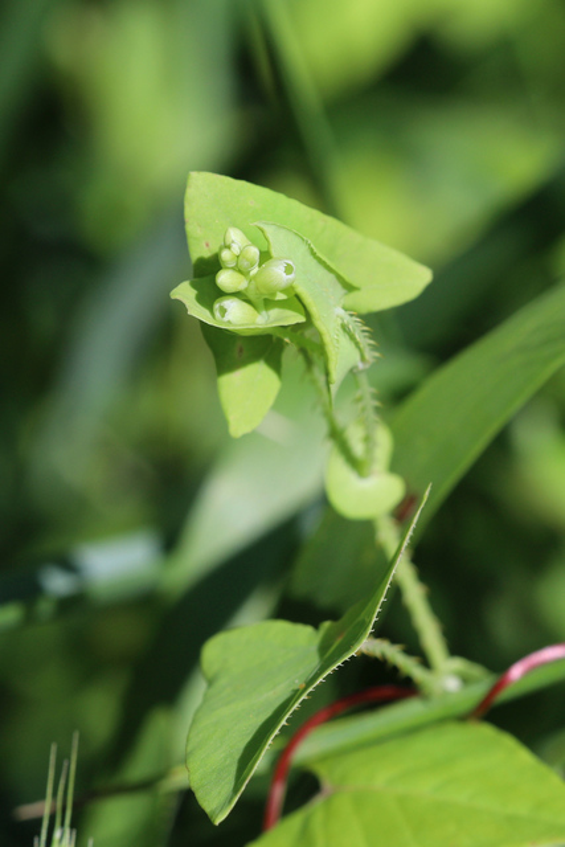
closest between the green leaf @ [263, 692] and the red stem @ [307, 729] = green leaf
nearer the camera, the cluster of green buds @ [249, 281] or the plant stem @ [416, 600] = cluster of green buds
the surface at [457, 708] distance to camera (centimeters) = 12.8
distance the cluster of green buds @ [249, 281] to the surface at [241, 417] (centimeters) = 1.3
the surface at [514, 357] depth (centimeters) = 12.6
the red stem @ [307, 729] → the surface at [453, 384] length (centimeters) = 4.0
